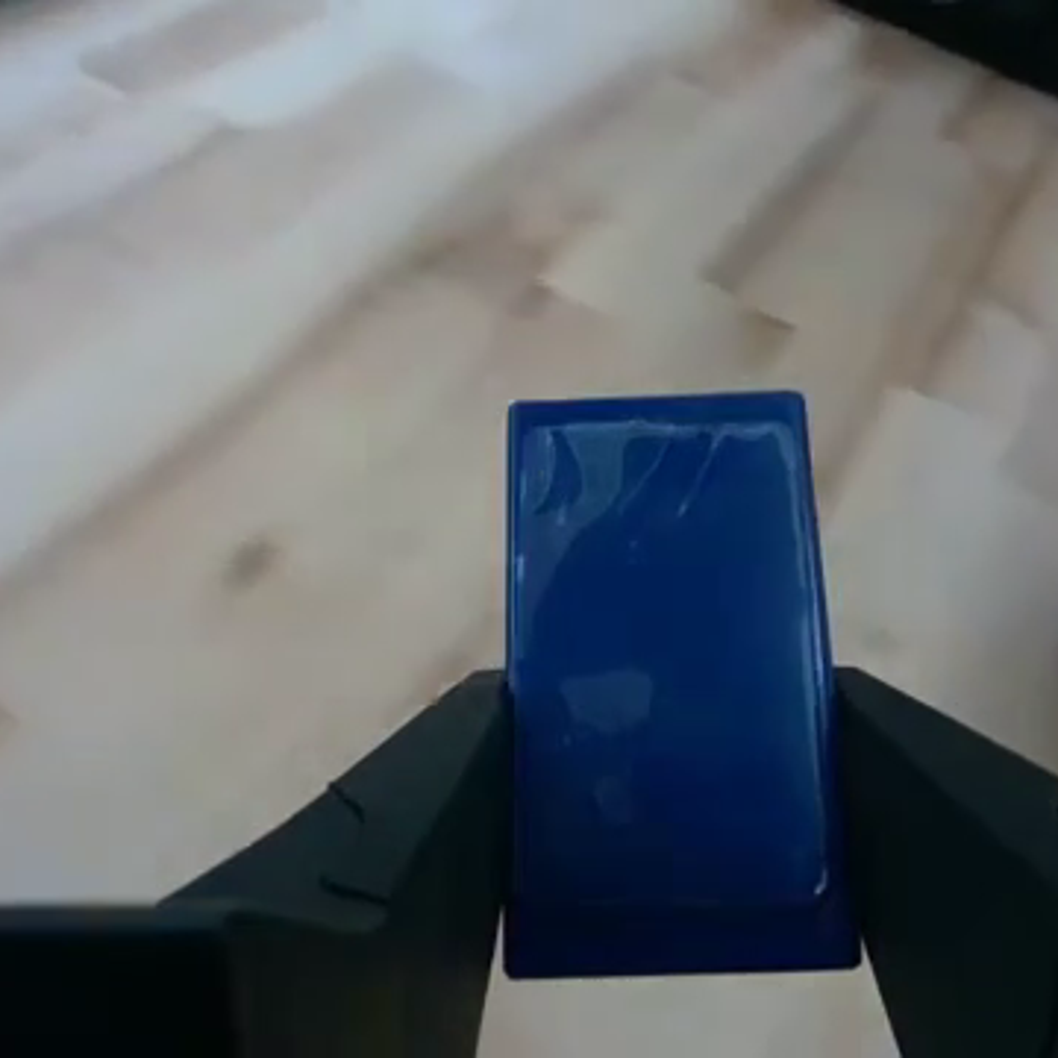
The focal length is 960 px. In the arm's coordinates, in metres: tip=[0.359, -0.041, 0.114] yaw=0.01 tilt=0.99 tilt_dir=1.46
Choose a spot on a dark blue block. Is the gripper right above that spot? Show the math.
Dark blue block: at (674, 683)
Going straight down, the gripper lands at: (675, 704)
Offset right in the image: about -0.006 m
Offset up in the image: about -0.010 m, after correcting for the viewing angle (in raw pixels, the point is above the landing spot)
Image right, in the arm's axes = (cos(yaw), sin(yaw)) = (cos(0.01), sin(0.01)) = (1.000, 0.010)
Image up, in the arm's axes = (-sin(yaw), cos(yaw)) = (-0.010, 1.000)
Move = offset right * image right + offset up * image up = -0.006 * (1.000, 0.010) + (-0.010) * (-0.010, 1.000) = (-0.006, -0.010) m
Goal = tip + move = (0.359, -0.041) + (-0.006, -0.010) = (0.353, -0.051) m
Distance to move = sqrt((-0.006)^2 + (-0.010)^2) = 0.012 m
Lined up (within 0.02 m)? 0.012 < 0.02, so yes
